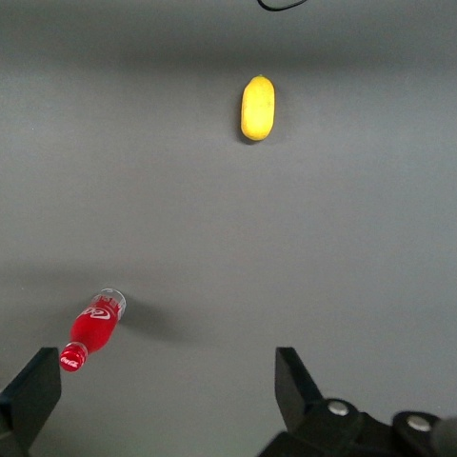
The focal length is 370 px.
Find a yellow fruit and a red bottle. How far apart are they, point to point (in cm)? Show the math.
Yellow fruit: pixel (259, 94), depth: about 50.6 cm
Red bottle: pixel (91, 330), depth: about 47.5 cm
Offset in the image plane: about 38.9 cm
Depth offset = 50.6 - 47.5 = 3.1 cm
Distance = sqrt(offset in the image plane^2 + depth offset^2) = sqrt(38.9^2 + 3.1^2) = 39.0 cm
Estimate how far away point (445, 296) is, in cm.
59.7
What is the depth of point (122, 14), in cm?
53.7
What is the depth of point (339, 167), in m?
0.57
